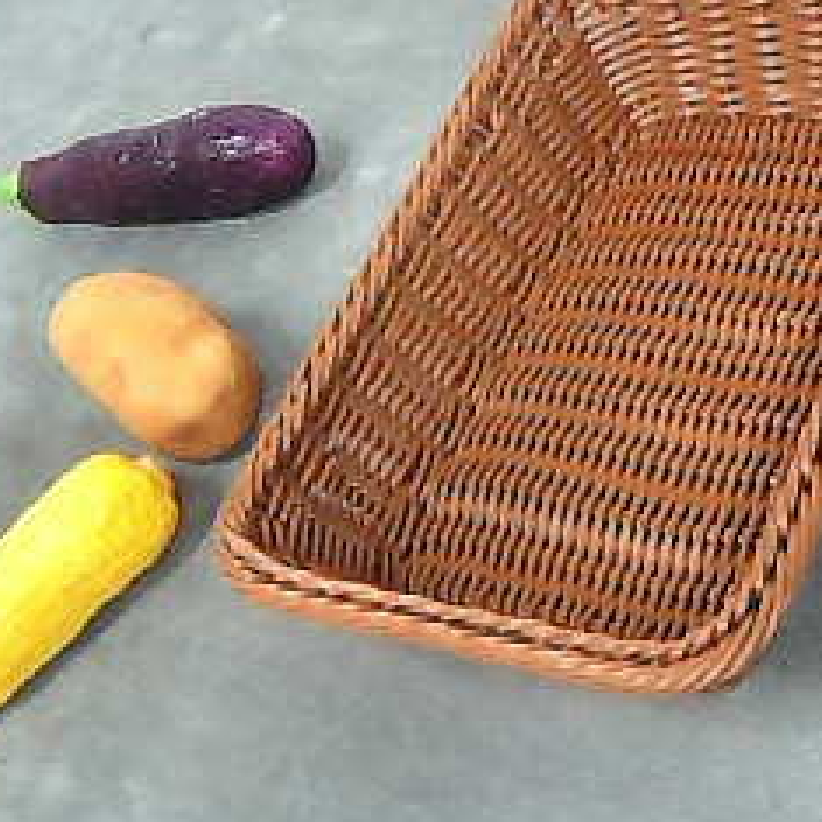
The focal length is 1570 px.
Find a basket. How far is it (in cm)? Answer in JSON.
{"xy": [554, 449], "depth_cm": 54.6}
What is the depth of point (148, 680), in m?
0.558
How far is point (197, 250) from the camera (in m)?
0.675
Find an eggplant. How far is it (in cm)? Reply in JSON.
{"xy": [211, 162], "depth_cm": 65.8}
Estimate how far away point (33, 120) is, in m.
0.770
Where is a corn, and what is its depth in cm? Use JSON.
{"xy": [89, 536], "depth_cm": 55.5}
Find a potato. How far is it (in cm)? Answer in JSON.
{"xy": [152, 351], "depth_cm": 57.9}
